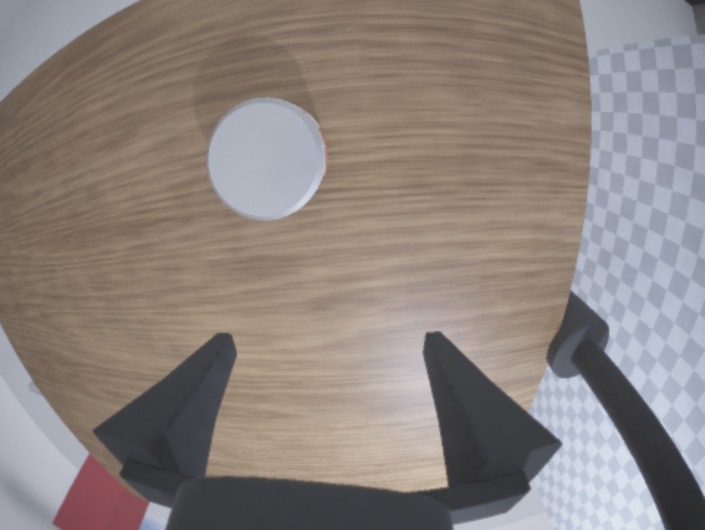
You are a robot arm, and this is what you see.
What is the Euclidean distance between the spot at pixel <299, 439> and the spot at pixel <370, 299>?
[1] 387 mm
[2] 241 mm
2

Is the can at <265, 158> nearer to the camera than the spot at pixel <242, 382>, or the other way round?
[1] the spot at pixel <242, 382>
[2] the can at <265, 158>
2

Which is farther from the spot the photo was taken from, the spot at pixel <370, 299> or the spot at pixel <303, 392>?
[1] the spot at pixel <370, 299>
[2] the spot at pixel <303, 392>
2

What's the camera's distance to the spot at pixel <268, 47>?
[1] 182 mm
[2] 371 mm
1

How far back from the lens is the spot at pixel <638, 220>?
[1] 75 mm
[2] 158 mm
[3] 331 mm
3

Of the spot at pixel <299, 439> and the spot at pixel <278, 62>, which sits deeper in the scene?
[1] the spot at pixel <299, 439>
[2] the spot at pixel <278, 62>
1

